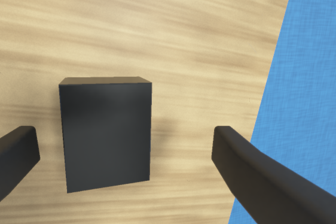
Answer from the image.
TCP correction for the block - Left by 1.2 centimetres, up by 0.5 centimetres
